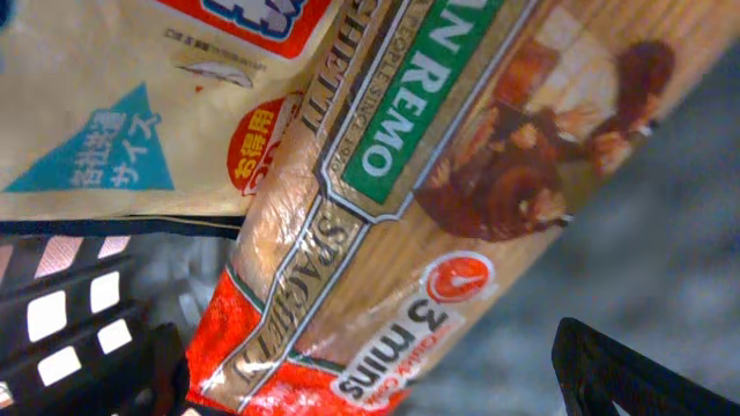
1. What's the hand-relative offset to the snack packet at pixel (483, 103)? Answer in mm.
right by 27 mm / up by 56 mm / forward by 18 mm
